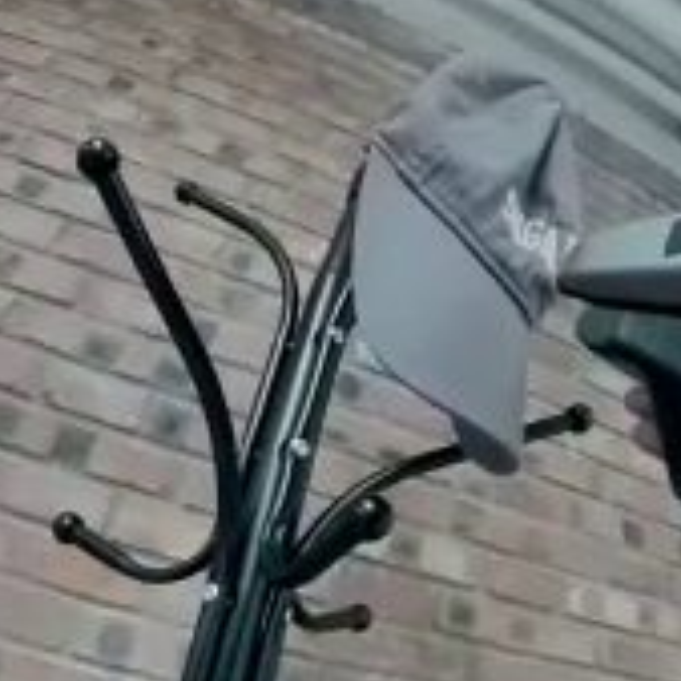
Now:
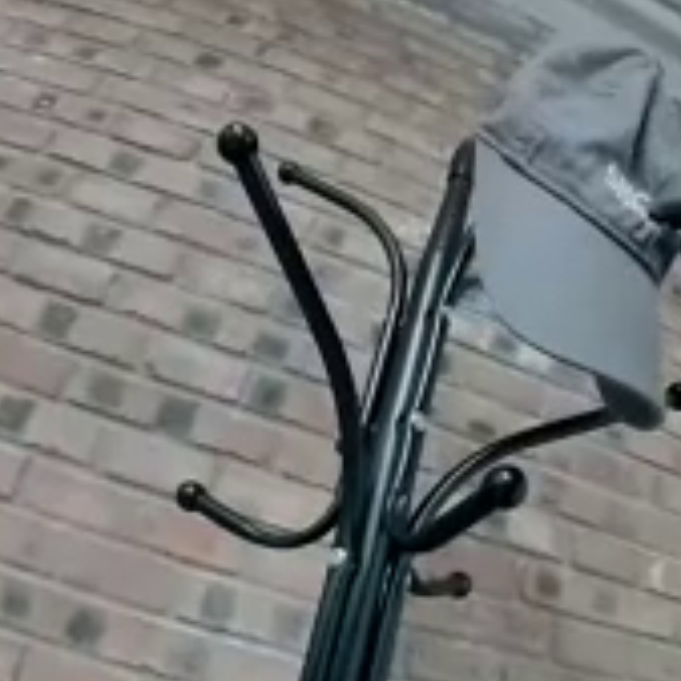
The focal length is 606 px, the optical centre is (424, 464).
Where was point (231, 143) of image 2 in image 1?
[91, 160]
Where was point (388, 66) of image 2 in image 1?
[303, 91]
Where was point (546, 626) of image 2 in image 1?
[461, 656]
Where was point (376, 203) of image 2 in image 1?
[281, 227]
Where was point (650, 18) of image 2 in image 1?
[568, 45]
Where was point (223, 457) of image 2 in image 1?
[121, 488]
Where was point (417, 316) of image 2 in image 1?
[306, 339]
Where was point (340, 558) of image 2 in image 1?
[214, 593]
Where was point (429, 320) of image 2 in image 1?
[317, 343]
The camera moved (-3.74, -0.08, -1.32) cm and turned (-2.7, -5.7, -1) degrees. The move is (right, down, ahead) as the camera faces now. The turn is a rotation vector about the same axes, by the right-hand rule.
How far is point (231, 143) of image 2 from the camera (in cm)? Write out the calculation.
Same point in image 1: (91, 160)
Lens distortion: too large to triangulate
Estimated depth ≈ 28.4 cm
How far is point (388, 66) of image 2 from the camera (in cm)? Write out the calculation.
Same point in image 1: (303, 91)
Lens distortion: too large to triangulate
Estimated depth ≈ 90.6 cm
